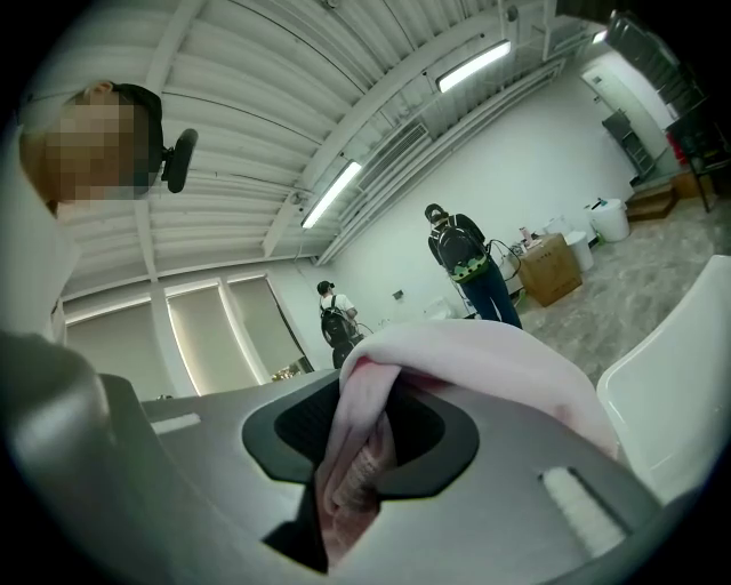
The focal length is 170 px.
[request] How far from the camera would you say pixel 222,347 is?
[reply] 184 centimeters
[request] I'm trying to figure out if pixel 388,128 or pixel 273,255 is closer to the camera. Which?
[reply] pixel 388,128
[request] I want to know how far pixel 273,255 is from pixel 299,152.
[reply] 172 centimeters
[request] Work out how far pixel 383,185 is from the camera's viewpoint.
[reply] 241 centimeters
[request] Roughly how far is pixel 383,185 from pixel 222,347 in the actual scene?
[reply] 328 centimeters
[request] Out of pixel 299,152 and pixel 479,186, which is closer in?
[reply] pixel 299,152
[request] distance from camera to pixel 464,190?
[reply] 225 centimeters
